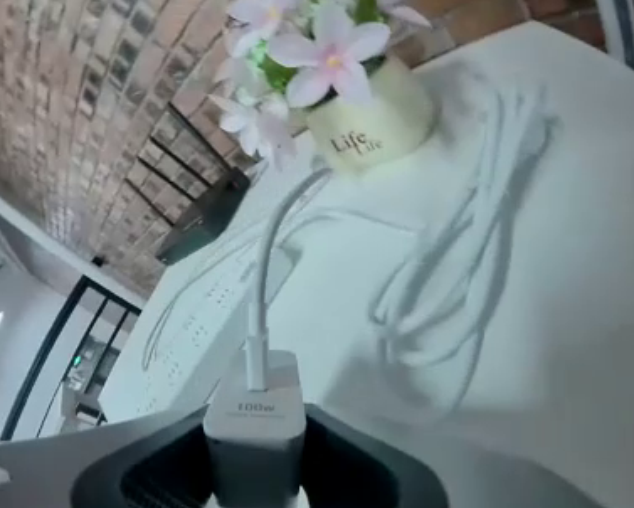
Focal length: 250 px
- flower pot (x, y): (367, 130)
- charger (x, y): (256, 444)
